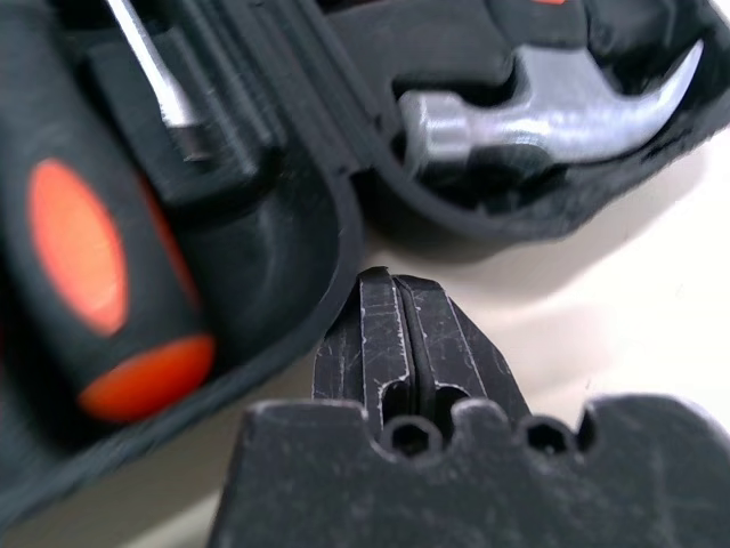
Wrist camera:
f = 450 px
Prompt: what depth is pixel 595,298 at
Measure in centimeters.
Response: Looks like 12.1 centimeters.

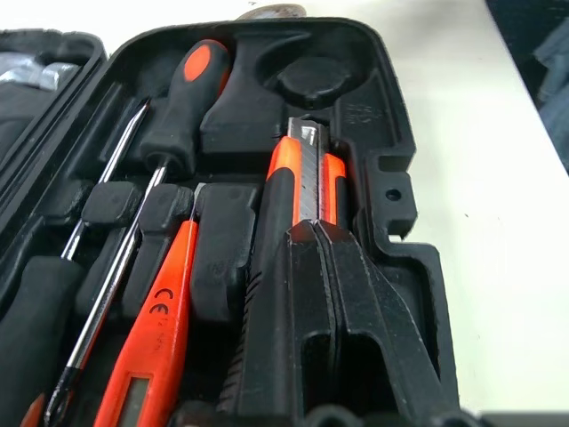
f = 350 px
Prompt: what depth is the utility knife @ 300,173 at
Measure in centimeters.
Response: Looks like 12.3 centimeters.

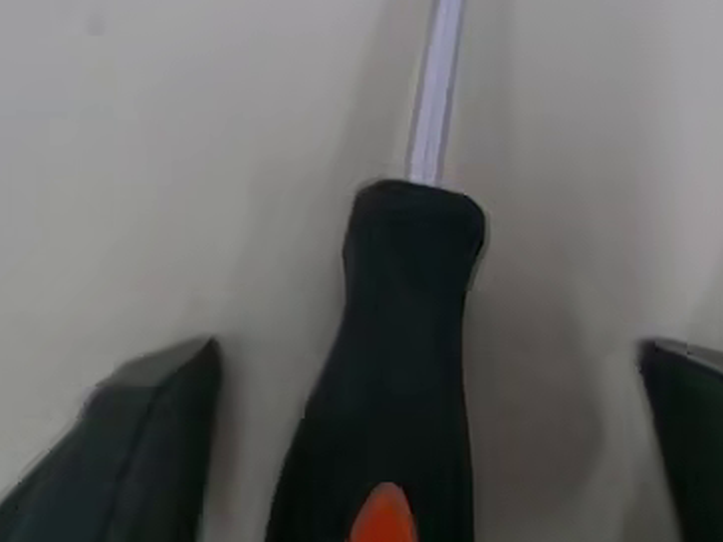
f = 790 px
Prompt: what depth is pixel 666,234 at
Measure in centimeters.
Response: Looks like 11.1 centimeters.

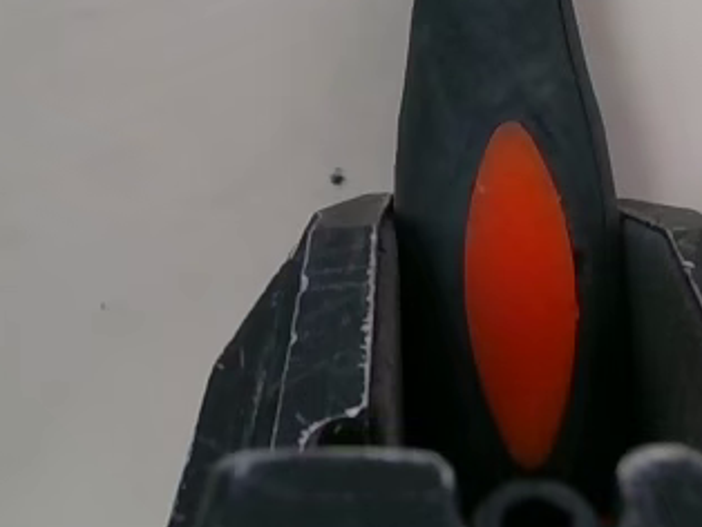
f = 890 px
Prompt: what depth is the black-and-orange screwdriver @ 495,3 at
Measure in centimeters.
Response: Looks like 9.7 centimeters.

